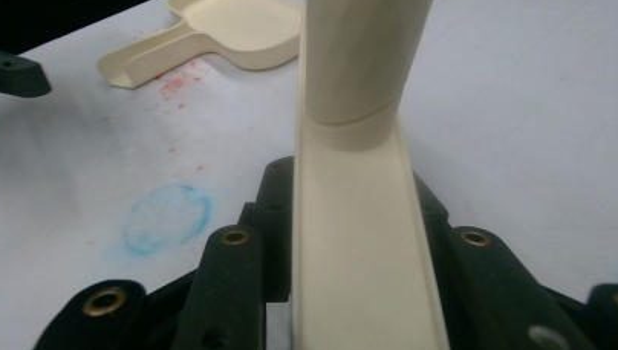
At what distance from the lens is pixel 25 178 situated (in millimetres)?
216

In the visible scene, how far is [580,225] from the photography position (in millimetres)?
148

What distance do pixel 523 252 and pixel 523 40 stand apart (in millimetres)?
174

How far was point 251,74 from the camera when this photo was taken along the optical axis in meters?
0.26

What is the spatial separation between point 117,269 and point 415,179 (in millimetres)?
152

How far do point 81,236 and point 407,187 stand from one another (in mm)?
181

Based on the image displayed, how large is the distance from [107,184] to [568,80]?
0.966 ft

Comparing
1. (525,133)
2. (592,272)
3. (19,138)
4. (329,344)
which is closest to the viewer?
(329,344)

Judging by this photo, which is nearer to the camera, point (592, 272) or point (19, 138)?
point (592, 272)

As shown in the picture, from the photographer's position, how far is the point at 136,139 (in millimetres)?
225

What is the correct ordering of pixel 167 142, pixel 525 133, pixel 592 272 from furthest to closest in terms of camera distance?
pixel 167 142 > pixel 525 133 > pixel 592 272

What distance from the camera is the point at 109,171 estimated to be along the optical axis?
21.0 centimetres

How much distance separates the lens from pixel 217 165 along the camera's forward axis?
20.0 centimetres

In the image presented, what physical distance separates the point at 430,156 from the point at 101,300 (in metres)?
0.17

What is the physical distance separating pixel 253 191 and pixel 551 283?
14.4cm

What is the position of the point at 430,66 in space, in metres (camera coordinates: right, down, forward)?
(0.086, -0.077, 0.234)

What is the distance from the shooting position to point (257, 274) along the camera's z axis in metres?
0.06

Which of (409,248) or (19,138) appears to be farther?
(19,138)

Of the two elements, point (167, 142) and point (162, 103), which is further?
point (162, 103)

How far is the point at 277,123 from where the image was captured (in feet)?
0.71

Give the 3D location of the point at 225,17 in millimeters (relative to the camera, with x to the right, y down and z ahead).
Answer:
(-80, -151, 317)

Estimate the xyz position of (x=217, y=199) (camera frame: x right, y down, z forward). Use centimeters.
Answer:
(-5.1, 1.4, 18.4)

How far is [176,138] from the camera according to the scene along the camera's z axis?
8.72 inches
